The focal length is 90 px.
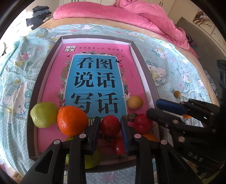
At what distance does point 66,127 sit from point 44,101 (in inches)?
3.23

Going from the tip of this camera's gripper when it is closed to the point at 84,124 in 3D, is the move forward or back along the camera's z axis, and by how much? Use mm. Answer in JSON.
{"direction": "back", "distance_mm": 26}

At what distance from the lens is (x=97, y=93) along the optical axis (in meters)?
0.157

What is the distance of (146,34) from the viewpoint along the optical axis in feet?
1.345

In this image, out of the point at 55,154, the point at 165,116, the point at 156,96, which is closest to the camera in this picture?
the point at 55,154

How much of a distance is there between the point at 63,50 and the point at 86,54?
7.2 cm

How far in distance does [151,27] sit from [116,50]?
58.9cm

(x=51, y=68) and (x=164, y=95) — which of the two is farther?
(x=164, y=95)

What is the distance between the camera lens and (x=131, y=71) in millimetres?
202

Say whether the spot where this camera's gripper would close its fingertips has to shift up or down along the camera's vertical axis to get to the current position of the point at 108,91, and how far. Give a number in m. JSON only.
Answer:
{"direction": "up", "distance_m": 0.046}

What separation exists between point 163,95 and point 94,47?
0.768 ft

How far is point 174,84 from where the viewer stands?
24.2 cm

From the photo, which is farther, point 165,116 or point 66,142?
point 165,116

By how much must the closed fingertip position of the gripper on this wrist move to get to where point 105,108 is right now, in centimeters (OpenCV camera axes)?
(-0.9, -1.5, 1.8)

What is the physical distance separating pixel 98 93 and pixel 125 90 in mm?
56

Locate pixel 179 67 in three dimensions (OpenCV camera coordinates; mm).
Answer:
(335, -144, 314)

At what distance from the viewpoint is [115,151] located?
0.106m

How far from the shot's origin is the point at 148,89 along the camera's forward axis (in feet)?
0.576

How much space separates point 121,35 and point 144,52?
0.136m

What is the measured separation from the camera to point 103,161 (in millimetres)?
104

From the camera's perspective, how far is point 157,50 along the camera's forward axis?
0.330 m

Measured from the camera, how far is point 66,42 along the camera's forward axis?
20.0cm

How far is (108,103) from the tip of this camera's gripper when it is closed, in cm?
3.3

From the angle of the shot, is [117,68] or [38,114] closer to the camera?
[38,114]

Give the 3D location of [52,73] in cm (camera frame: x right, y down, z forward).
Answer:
(-12.7, -5.1, 15.4)

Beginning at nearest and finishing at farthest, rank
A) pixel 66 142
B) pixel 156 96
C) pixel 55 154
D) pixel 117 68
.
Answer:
pixel 55 154 < pixel 66 142 < pixel 156 96 < pixel 117 68

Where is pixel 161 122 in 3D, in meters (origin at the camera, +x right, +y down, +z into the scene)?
(0.066, 0.033, 0.097)
